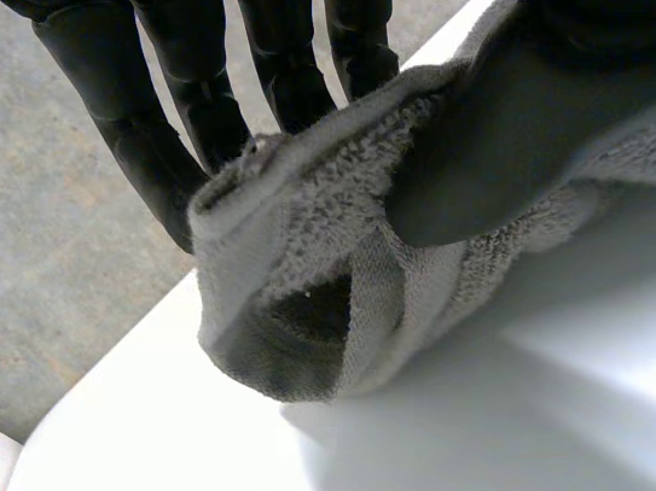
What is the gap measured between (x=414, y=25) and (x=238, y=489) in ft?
2.09

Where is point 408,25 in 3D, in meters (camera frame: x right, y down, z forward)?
(0.113, -0.307, 0.664)

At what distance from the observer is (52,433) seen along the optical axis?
0.48 m

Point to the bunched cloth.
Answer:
(313, 278)

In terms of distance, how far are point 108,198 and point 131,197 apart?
0.080ft

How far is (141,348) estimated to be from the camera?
1.624ft

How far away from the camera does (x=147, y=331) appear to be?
1.716 feet

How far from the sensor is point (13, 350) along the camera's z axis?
533 millimetres

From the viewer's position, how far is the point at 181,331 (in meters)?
0.45

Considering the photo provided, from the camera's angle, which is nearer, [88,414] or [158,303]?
[88,414]

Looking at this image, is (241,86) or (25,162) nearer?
(25,162)

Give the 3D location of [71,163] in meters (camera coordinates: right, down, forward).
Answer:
(-0.283, -0.091, 0.529)

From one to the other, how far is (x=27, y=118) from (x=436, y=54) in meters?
0.48

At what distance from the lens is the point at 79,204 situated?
537 mm

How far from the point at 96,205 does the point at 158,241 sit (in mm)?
79

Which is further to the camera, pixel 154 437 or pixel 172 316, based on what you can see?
pixel 172 316

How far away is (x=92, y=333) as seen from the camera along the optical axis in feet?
1.84

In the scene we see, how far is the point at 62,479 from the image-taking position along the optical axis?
0.38 metres
